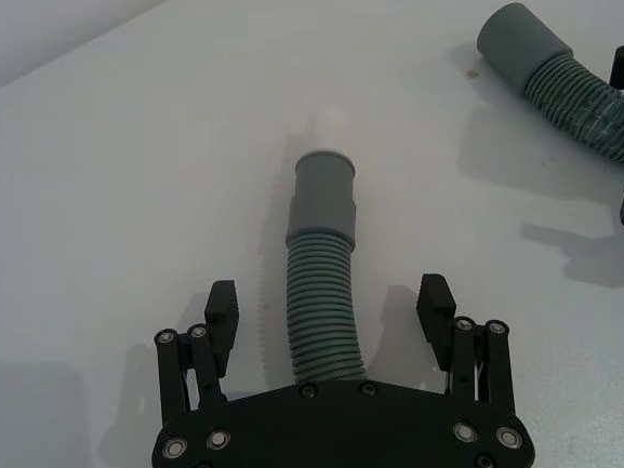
The direct distance between the surface at (474, 136) and the surface at (499, 387) works out to 13.7 centimetres.
The direct distance between the surface at (87, 374) and the surface at (172, 454) works out to 9.9 centimetres.
The direct distance between the surface at (217, 269) and the surface at (324, 78) works out to 12.7 centimetres.
The surface at (474, 136) has a depth from the camera of 21.4 centimetres.
